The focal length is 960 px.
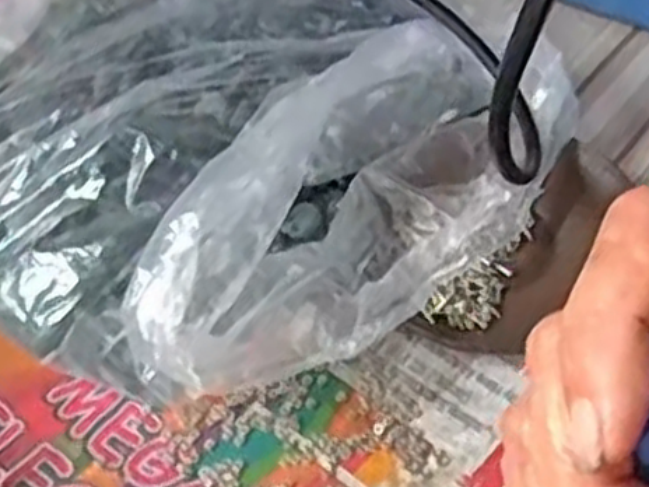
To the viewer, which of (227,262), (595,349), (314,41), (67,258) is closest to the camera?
(595,349)

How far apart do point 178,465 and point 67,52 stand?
0.657 ft

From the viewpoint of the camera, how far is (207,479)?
35.0 cm

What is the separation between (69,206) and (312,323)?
12.1cm

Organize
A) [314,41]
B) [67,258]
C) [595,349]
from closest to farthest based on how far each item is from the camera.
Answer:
1. [595,349]
2. [67,258]
3. [314,41]

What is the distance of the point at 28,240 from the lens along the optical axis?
40.2 cm

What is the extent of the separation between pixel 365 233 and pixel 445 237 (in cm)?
3.2

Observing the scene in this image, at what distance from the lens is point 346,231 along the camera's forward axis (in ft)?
1.28

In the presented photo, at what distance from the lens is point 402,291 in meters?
0.37

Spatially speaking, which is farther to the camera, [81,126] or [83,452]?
[81,126]

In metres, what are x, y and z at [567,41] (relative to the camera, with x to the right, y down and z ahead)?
(0.132, -0.110, 0.515)

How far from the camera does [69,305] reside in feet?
1.28

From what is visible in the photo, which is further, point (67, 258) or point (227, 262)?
point (67, 258)

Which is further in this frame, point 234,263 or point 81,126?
point 81,126

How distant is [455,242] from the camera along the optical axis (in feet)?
1.23

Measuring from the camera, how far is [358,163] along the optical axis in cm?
42.5

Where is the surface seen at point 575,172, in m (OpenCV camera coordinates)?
(0.109, -0.031, 0.410)

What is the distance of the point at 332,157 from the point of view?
42.6cm

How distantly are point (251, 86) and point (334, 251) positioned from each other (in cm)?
9.3

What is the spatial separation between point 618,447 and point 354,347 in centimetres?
19.0

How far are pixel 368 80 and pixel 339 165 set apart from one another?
4.1 centimetres

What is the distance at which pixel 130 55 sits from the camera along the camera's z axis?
44.2cm

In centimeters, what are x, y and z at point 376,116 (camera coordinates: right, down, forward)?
(2.4, -5.7, 42.9)
